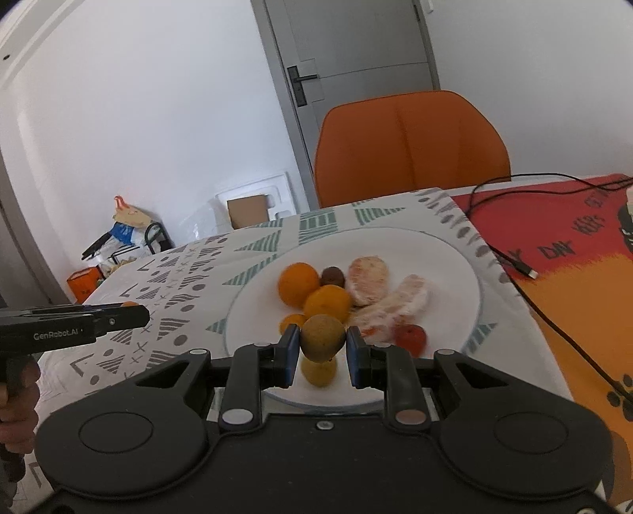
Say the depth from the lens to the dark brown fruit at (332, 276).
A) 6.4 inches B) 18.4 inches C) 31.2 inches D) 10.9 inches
D) 10.9 inches
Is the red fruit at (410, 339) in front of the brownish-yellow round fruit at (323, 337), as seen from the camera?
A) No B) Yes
A) No
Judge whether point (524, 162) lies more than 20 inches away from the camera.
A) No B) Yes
B) Yes
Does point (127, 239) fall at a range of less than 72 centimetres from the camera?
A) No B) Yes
A) No
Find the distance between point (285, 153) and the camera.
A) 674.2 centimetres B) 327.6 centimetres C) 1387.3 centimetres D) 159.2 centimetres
D) 159.2 centimetres
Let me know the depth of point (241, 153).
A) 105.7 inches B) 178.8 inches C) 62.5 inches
C) 62.5 inches
